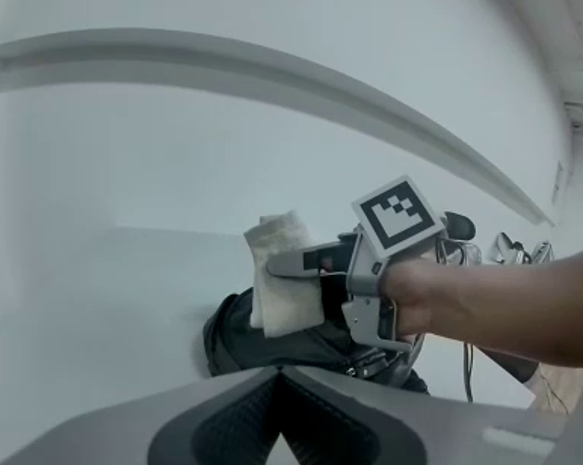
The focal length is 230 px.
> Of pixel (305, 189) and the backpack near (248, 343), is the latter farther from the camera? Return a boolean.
false
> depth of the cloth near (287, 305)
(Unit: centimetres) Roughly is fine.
26 centimetres
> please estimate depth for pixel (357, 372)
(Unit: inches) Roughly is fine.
10 inches
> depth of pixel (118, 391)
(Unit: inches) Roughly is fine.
8 inches
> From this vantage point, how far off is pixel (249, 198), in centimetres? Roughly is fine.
98 centimetres
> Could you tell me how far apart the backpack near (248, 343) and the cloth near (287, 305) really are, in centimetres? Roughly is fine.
11 centimetres
